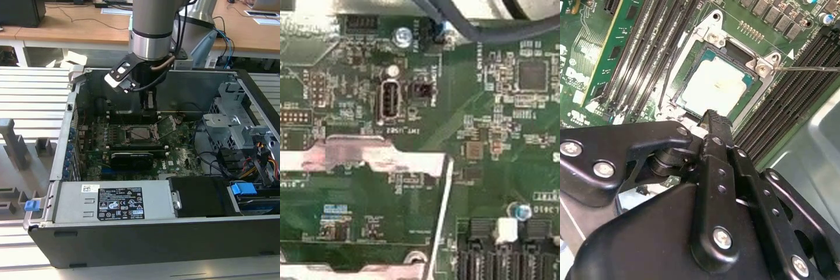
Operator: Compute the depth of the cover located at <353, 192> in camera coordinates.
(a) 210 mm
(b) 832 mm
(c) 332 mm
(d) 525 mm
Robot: a
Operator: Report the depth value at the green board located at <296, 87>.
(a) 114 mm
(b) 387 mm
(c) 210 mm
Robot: c
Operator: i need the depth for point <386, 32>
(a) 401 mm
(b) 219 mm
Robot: b
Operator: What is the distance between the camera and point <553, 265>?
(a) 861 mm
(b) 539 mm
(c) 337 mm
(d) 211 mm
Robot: d
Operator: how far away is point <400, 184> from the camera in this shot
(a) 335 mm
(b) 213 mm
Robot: b
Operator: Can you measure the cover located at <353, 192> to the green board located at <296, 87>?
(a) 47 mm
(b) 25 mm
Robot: a
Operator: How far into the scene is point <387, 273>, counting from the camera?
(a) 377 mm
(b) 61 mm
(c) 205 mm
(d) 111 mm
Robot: c
